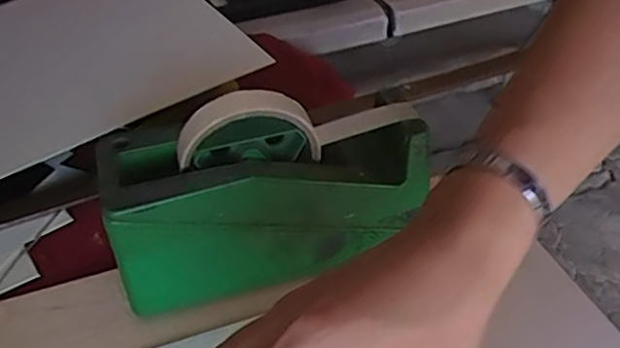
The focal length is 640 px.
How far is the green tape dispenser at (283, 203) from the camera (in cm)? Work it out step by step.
Endpoints: (103, 222), (429, 141)
Real size ≈ 21.1 cm
Size in the image = sqrt((429 - 103)^2 + (222 - 141)^2) = 336 px
Distance from the camera = focal length * real size / size in the image = 640 * 21.1 / 336 = 40.2 cm
